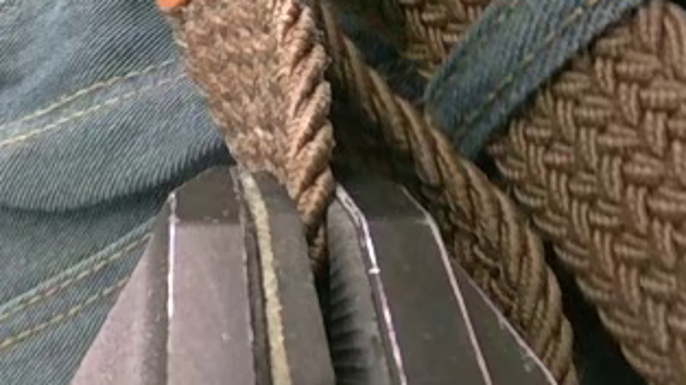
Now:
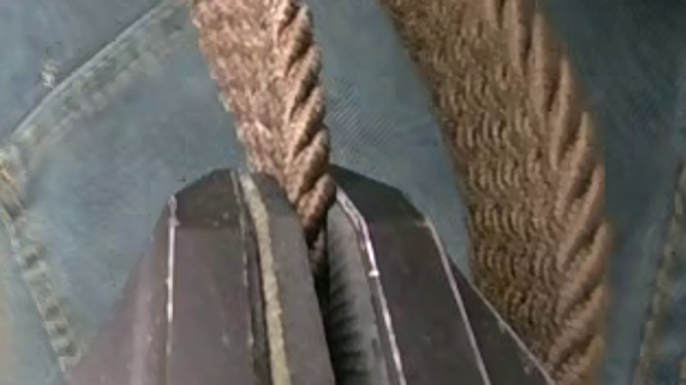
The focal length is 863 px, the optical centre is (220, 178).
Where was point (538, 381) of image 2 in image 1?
on the gripper
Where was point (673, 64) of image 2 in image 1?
out of view
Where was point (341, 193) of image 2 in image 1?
on the gripper
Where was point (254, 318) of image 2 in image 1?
on the gripper
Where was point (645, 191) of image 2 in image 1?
out of view
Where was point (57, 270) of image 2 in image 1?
out of view
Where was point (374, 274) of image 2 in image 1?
on the gripper
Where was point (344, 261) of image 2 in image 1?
on the gripper
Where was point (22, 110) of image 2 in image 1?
out of view
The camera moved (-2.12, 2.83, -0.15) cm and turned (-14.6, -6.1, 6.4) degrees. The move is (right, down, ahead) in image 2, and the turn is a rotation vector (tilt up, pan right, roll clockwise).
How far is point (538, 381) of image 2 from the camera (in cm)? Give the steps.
Match in image 1: it moves with the camera, so can't triangulate
Depth by eye ~ 6.3 cm
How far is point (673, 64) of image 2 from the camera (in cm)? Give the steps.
Match in image 1: out of view, so can't triangulate
Depth by eye ~ 14.3 cm
